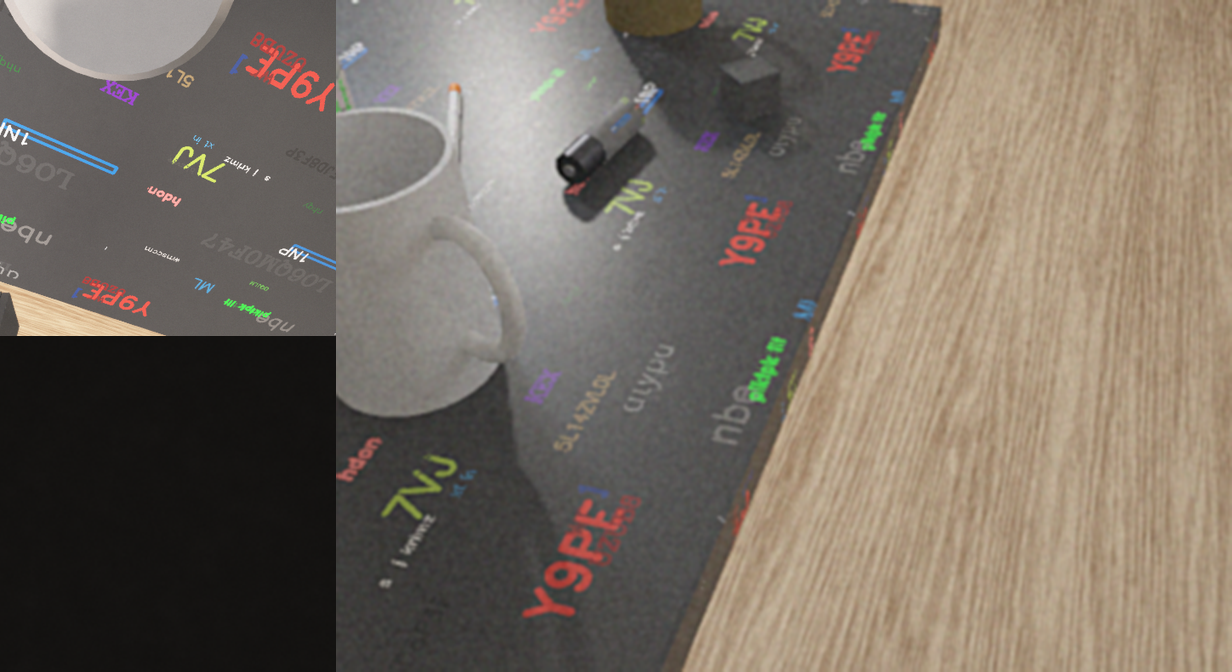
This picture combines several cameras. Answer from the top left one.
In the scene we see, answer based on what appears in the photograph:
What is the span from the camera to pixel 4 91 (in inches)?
10.82

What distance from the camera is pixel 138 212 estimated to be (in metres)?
0.334

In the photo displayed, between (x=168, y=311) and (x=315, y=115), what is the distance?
0.676ft

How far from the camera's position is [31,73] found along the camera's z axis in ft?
0.883

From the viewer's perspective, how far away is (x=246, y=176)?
12.55 inches

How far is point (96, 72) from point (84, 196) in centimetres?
19.3

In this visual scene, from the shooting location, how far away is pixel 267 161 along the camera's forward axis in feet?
1.025

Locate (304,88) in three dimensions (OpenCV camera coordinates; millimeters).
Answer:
(81, -47, 282)

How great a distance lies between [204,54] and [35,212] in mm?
161

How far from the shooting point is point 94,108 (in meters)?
0.284

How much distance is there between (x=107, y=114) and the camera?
28.7 cm

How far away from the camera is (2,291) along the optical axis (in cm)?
157.0

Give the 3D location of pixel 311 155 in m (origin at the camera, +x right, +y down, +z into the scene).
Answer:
(0.093, -0.008, 0.311)

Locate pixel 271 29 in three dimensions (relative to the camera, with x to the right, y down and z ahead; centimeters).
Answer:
(5.7, -7.6, 26.0)

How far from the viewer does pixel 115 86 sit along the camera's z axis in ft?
0.905
